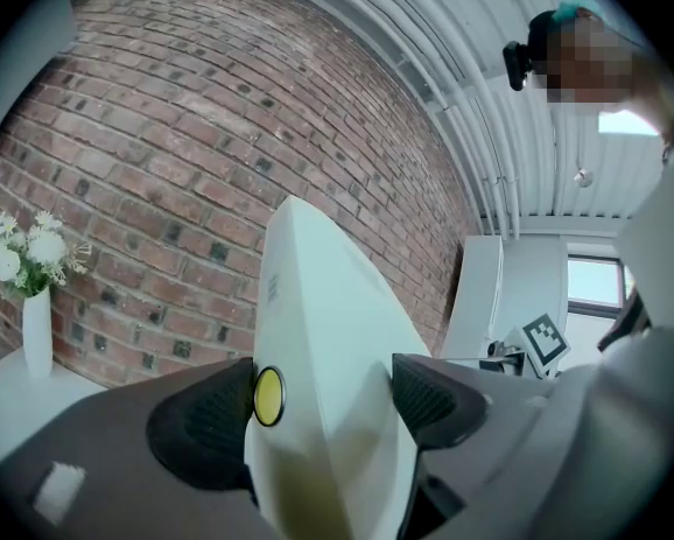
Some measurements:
**Question:** How long would a straight line from the board at (324, 386) to the point at (320, 355) be? [cm] Return JSON.
**Answer:** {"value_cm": 1.3}

**Question:** Tell me the distance between the camera and the board at (324, 386). [cm] Return JSON.
**Answer:** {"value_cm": 6.2}

**Question:** Measure the straight-line distance from the point at (191, 250) to the point at (457, 207). [cm] Return JSON.
**Answer:** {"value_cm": 163.2}

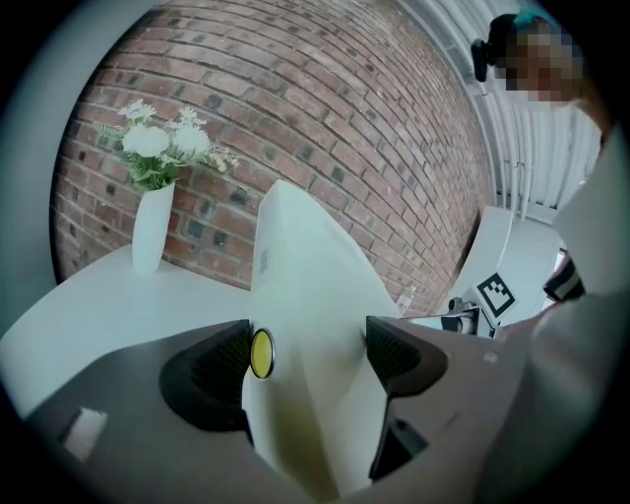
**Question:** How long would a straight line from the point at (356, 208) to the point at (419, 239) be? [cm] Return JSON.
**Answer:** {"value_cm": 42.2}

**Question:** Tell me the distance between the camera and the point at (382, 233). [cm] Return JSON.
**Answer:** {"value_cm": 51.4}

**Question:** Measure the straight-line distance from the point at (219, 287) to the point at (318, 192). [cm] Return JSON.
**Answer:** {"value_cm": 36.6}

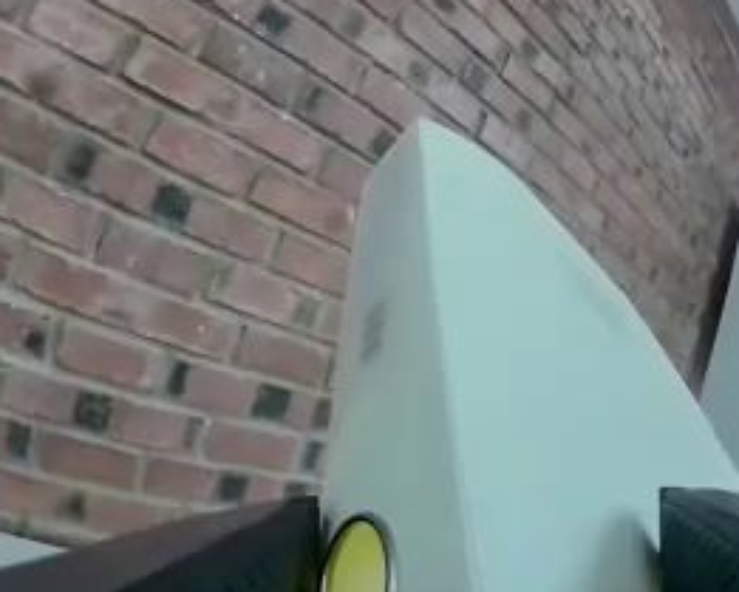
**Question:** How long would a straight line from the small yellow disc at (355, 590) to the point at (431, 434) be? [cm] Return JSON.
**Answer:** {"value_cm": 3.5}

**Question:** Tell me the distance between the camera and the small yellow disc at (355, 590). [cm] Return JSON.
**Answer:** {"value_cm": 7.6}

**Question:** Measure the straight-line distance from the point at (363, 457) to the point at (111, 335). [cm] Return JSON.
**Answer:** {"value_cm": 45.4}

